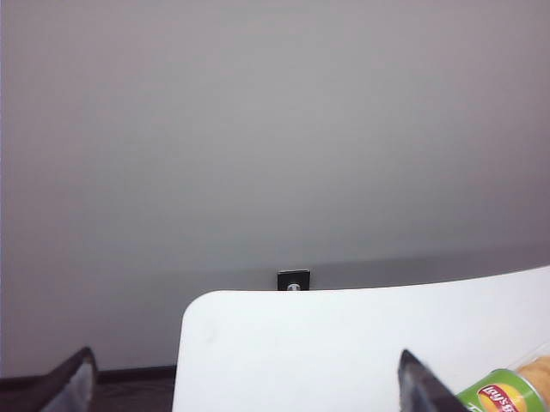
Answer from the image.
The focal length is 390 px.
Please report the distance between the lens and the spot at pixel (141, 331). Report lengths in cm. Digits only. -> 107.7
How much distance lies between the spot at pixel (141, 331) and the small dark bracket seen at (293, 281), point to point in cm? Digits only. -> 44.2
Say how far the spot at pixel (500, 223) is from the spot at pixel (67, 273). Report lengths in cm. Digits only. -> 108.5
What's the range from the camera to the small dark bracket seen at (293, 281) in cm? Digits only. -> 104.8
